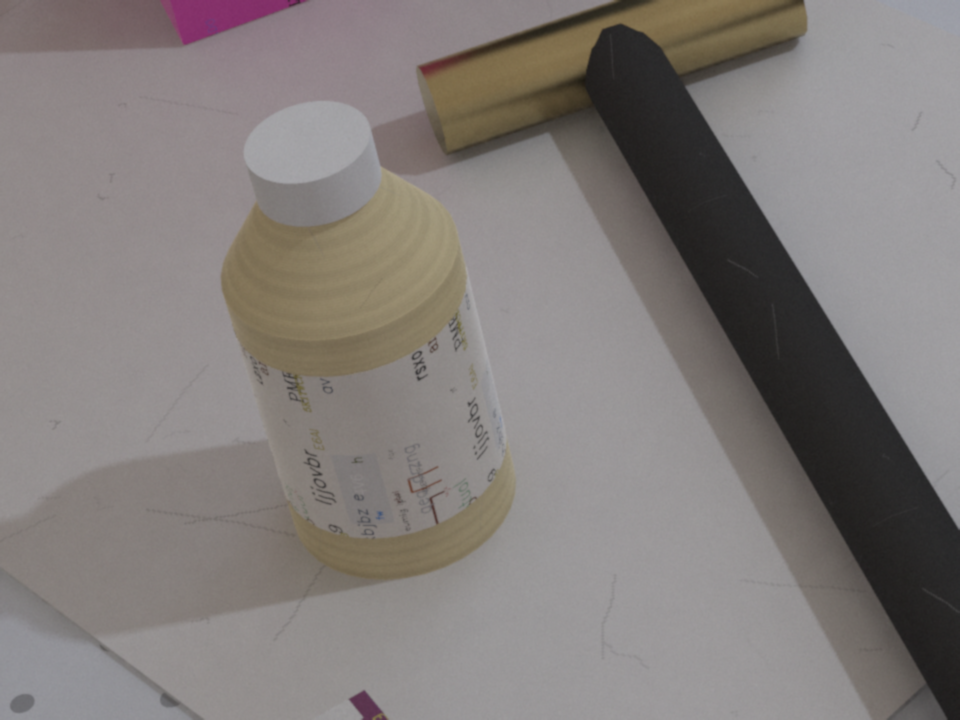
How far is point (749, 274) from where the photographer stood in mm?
818

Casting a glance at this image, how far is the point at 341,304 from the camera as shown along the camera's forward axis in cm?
74.2

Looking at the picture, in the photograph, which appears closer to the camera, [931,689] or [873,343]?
[931,689]

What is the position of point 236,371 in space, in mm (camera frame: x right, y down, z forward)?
(-66, 3, 866)

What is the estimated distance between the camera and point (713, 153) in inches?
33.86

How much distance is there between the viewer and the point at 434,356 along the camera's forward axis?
0.757 meters

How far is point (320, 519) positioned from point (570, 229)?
5.38 inches

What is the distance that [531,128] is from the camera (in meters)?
0.921

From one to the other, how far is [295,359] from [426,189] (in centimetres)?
16.8

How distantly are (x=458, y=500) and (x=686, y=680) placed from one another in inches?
2.94

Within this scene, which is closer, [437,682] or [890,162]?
[437,682]

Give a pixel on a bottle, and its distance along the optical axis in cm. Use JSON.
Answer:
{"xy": [364, 352], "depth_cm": 74.6}

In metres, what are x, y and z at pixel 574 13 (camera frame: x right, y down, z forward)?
(0.027, -0.099, 0.917)

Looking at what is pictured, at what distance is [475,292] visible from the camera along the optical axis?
87.2 centimetres

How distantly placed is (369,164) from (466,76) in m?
0.170

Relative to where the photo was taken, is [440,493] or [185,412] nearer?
[440,493]

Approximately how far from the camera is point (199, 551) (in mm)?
817

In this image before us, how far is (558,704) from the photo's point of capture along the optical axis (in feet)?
2.483
